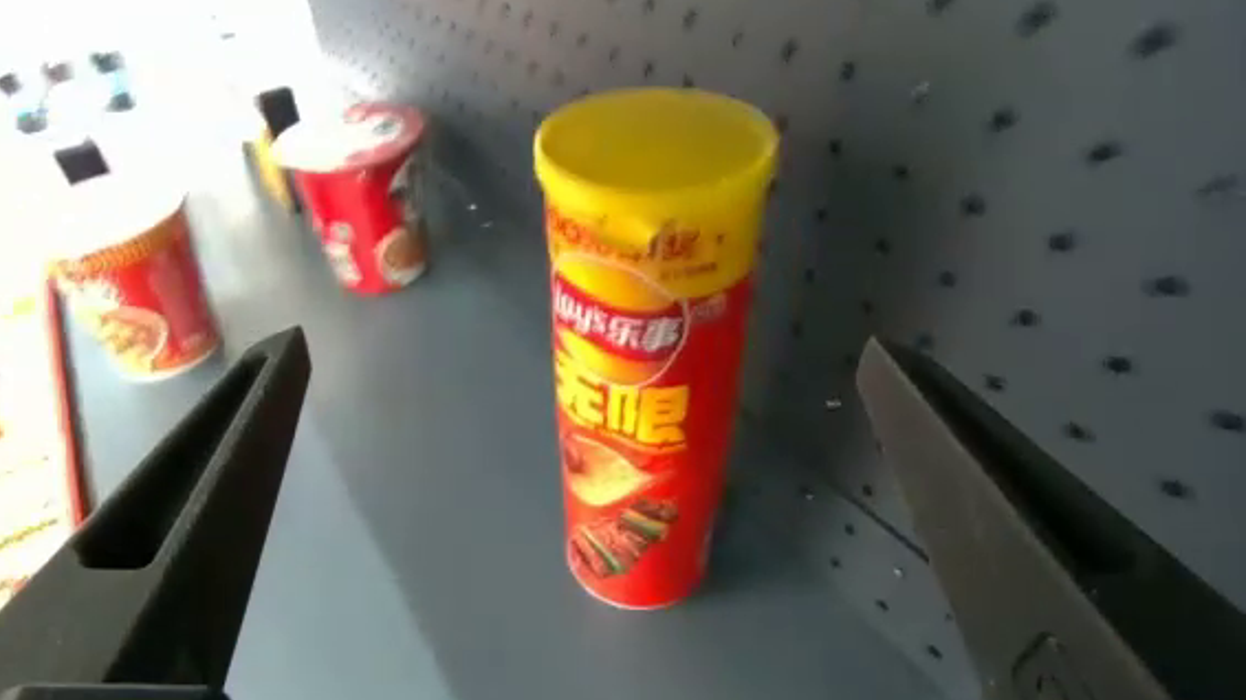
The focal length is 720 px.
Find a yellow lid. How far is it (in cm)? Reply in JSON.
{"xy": [657, 141], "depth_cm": 20.4}
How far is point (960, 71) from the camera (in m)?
0.193
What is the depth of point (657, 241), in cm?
19.6
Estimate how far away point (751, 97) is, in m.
0.261
